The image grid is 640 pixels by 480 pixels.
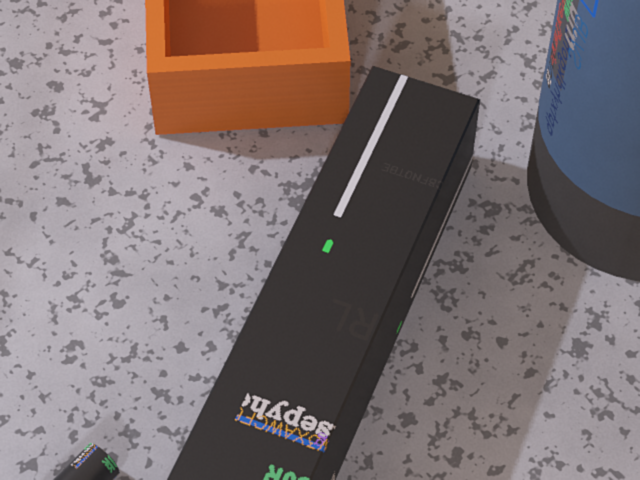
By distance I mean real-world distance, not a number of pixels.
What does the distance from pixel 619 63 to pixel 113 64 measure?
0.226 m

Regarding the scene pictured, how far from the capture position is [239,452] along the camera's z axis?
504mm

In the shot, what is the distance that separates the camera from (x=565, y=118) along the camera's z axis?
54.8 centimetres

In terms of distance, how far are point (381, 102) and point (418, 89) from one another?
1.5 cm

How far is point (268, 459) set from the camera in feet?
1.651

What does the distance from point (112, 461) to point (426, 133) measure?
0.516 ft

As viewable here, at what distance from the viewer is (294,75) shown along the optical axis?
1.970ft

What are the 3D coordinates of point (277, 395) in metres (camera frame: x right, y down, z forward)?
(-0.013, 0.049, 0.515)

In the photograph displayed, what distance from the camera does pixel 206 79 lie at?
0.599m

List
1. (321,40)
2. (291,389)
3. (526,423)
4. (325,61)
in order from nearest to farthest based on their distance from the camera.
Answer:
(291,389)
(526,423)
(325,61)
(321,40)

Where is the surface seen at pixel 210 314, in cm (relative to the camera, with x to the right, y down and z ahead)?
(-3.9, 2.7, 58.2)

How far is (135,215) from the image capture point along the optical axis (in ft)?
1.986

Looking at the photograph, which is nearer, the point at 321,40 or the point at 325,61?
the point at 325,61

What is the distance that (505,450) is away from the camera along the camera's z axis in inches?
21.75

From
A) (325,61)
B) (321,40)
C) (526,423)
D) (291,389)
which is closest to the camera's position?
(291,389)

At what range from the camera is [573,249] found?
59.2 cm

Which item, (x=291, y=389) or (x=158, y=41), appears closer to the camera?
(x=291, y=389)

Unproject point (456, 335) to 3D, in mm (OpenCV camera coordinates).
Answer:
(48, 34, 577)

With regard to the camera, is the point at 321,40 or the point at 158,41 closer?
the point at 158,41

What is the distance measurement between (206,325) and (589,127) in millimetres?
152

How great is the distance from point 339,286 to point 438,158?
63 mm

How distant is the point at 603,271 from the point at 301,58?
135mm

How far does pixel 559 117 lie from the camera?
0.552 metres
